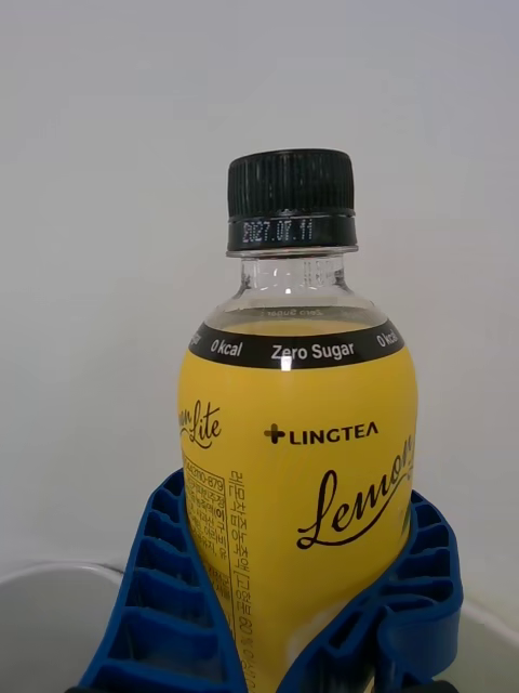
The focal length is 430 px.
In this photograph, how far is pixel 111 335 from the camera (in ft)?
0.827

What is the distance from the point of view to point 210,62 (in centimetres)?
21.2

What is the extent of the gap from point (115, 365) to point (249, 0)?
204 mm

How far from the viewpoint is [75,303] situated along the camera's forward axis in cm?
25.1

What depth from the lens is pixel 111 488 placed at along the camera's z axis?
0.922 ft

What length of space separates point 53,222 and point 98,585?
0.242 meters

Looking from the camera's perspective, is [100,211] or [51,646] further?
[51,646]

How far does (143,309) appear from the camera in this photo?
0.804 ft

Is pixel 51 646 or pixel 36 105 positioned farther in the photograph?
pixel 51 646

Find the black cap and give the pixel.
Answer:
[290,200]

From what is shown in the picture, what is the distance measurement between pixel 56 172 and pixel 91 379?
12.1 centimetres

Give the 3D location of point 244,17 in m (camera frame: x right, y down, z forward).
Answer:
(-0.006, -0.161, 0.206)

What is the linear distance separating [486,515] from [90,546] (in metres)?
0.258

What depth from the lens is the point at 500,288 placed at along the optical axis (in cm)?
21.5

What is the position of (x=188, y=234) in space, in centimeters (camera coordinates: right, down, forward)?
(-3.8, -6.2, 23.3)

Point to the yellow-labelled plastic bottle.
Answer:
(297, 466)

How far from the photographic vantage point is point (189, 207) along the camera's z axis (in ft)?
0.755

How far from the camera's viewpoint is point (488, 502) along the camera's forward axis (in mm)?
240

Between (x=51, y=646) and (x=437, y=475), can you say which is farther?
(x=51, y=646)
